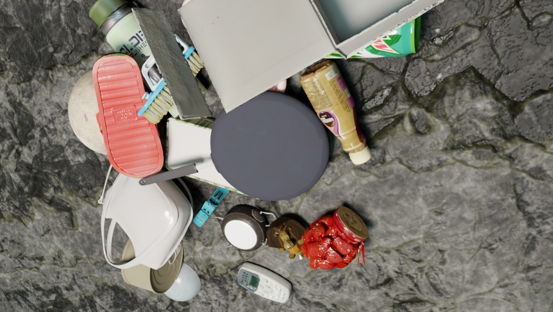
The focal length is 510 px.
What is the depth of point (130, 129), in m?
0.855
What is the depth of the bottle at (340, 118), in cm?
78.4
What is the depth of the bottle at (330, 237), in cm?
88.9
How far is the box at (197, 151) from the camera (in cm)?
92.5
